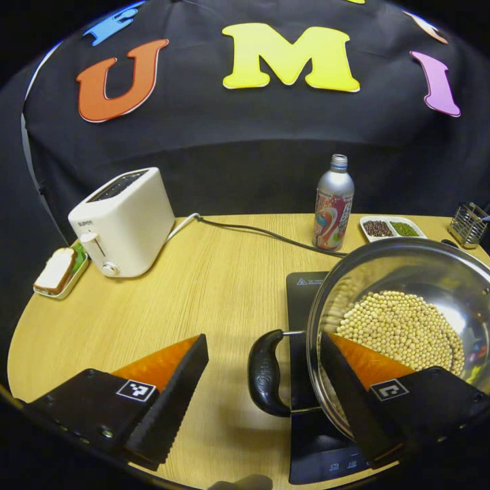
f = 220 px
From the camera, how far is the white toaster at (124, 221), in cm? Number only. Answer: 29.1
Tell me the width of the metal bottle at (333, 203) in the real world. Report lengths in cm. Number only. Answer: 6.0
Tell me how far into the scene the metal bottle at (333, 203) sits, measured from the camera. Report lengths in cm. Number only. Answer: 31.9
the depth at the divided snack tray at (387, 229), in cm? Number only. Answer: 40.2
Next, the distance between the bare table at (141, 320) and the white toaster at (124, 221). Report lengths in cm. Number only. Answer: 17.6
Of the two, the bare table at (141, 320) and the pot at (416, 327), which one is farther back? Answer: bare table
